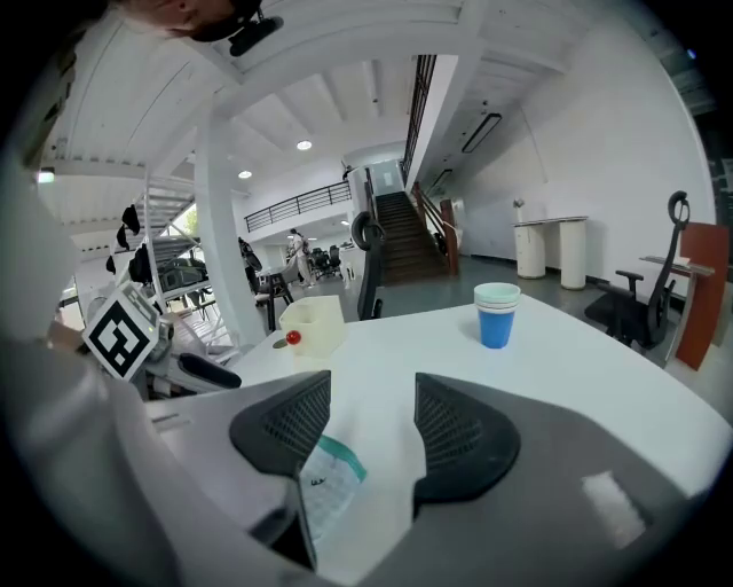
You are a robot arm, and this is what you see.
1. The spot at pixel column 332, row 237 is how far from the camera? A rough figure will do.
around 5.0 m
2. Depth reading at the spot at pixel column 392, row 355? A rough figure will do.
around 0.3 m
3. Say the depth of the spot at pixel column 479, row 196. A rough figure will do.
around 3.0 m
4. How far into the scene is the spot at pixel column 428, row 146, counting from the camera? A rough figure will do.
around 2.4 m
